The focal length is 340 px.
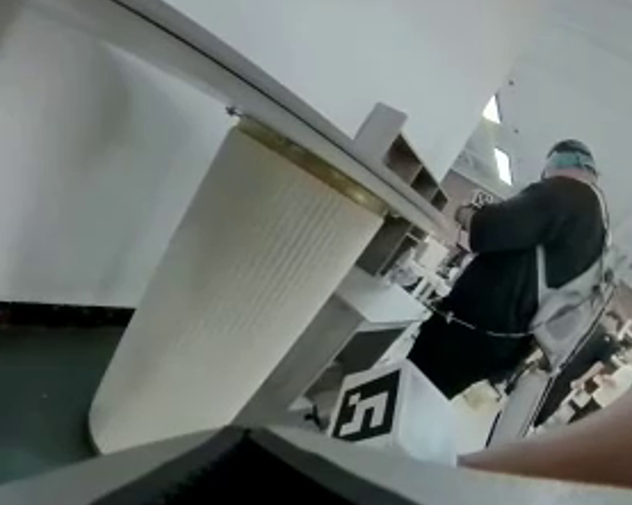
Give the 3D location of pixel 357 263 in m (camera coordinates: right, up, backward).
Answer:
(0.219, -0.060, -1.851)

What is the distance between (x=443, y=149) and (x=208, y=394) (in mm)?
1775

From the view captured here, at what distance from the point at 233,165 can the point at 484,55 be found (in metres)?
1.787

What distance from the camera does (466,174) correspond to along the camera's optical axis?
19.123 feet

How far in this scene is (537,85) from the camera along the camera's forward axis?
3.040 m

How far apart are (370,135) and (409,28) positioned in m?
0.421

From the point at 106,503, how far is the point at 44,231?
0.870 metres

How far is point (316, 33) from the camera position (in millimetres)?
880

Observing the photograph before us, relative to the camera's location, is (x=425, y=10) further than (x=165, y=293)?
Yes

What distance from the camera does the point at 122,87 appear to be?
25.12 inches

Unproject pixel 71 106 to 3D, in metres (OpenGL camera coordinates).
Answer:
(-0.498, 0.317, -0.580)

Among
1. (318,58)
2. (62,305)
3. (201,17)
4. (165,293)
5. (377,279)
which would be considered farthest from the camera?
(377,279)

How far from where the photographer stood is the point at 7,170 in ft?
1.775

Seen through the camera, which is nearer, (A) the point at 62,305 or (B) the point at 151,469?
(B) the point at 151,469

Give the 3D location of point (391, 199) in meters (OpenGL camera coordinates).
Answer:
(0.097, 0.067, -0.447)

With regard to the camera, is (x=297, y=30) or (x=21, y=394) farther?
(x=297, y=30)

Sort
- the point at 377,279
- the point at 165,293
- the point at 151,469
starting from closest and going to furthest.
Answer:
the point at 151,469 < the point at 165,293 < the point at 377,279

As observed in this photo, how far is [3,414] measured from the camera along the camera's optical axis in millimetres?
521

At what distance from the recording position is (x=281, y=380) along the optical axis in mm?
1291

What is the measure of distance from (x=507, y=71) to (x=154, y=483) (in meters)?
2.557

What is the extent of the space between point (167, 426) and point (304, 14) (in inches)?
40.53

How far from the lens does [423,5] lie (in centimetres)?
111.5

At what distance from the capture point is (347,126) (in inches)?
47.23
